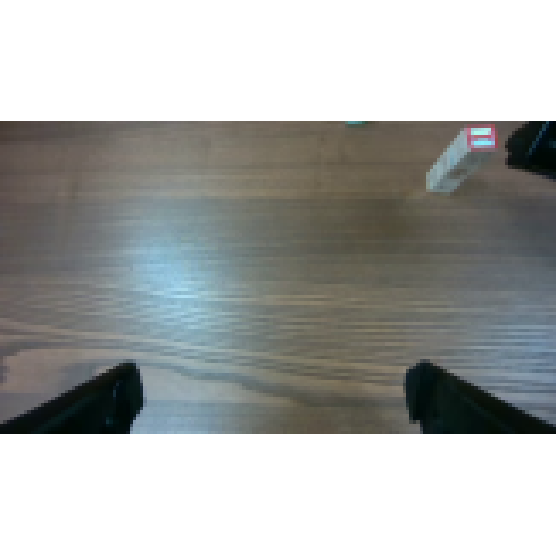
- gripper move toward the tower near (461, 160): 201 millimetres right, 53 millimetres up, 265 millimetres forward
